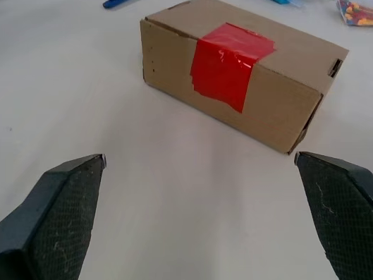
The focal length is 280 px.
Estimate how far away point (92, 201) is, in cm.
8.9
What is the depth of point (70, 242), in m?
0.071
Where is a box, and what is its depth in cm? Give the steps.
Position in the image: (251, 85)
Edge pixels: (148, 16), (320, 104)
Apparent span = sqrt((320 - 148)**2 + (104 - 16)**2) = 193 px
Actual span ~ 14.9 cm
Depth = focal length * actual span / apparent span = 280 * 14.9 / 193 = 21.6 cm
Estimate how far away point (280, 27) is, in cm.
24.8
